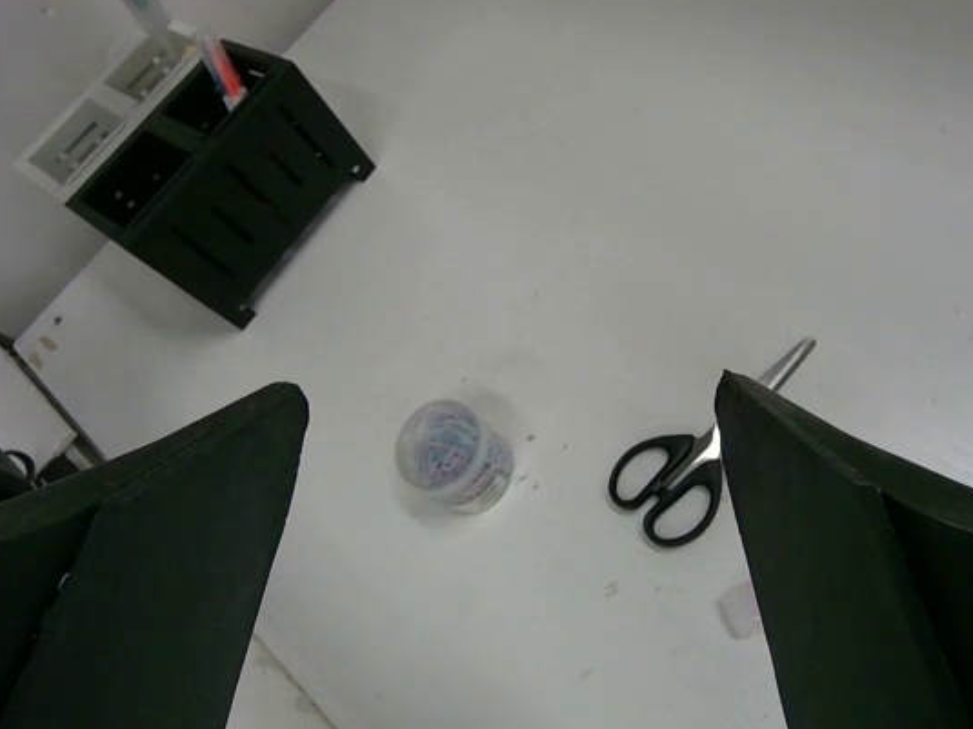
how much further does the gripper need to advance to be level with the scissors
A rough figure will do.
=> about 0.12 meters
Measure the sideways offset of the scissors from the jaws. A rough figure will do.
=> right by 0.10 meters
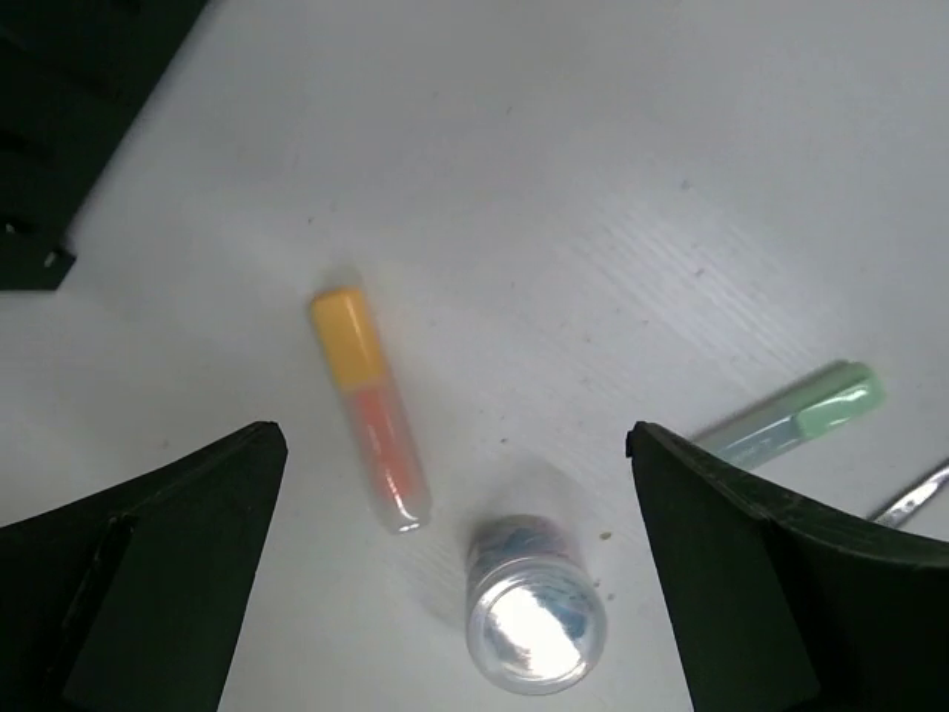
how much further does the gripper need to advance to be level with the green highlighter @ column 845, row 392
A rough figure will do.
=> about 0.08 meters
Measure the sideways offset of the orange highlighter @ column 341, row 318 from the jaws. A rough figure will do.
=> left by 0.05 meters
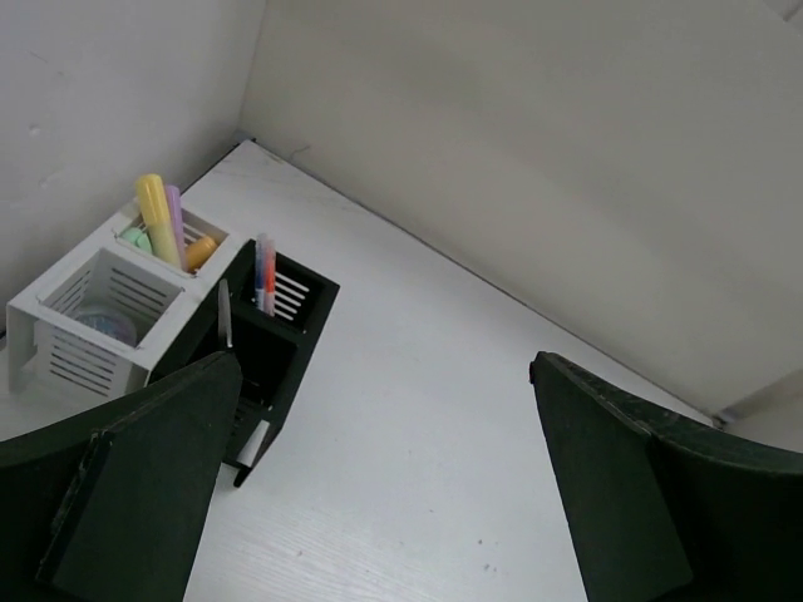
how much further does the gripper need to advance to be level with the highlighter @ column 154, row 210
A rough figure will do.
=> about 0.27 meters
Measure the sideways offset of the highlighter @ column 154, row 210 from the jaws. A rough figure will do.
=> left by 0.22 meters
